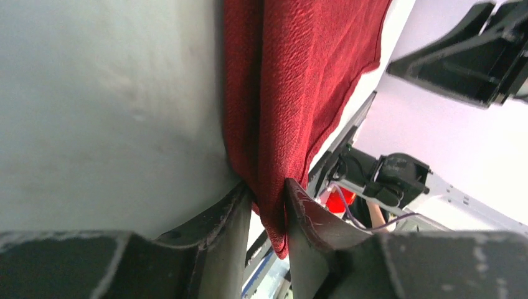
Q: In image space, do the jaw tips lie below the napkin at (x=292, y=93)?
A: Yes.
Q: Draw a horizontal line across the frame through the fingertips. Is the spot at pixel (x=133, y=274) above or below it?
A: Below.
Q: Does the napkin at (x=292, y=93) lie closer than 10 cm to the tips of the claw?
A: Yes.
